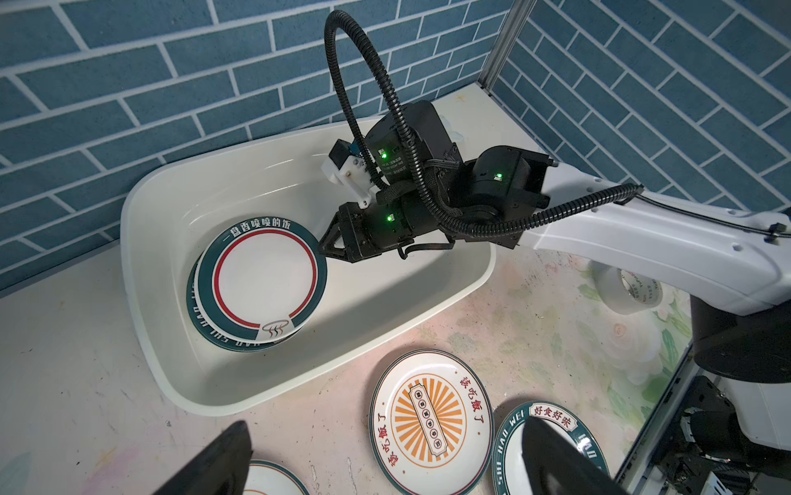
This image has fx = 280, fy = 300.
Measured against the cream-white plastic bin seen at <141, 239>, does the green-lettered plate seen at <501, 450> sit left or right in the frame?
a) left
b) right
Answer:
b
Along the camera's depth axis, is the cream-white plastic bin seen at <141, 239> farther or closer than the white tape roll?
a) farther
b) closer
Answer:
b
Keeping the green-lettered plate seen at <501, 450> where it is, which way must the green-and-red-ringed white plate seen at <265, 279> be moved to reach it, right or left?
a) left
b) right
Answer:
b
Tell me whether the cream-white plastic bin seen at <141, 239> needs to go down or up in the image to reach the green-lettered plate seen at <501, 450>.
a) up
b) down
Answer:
b
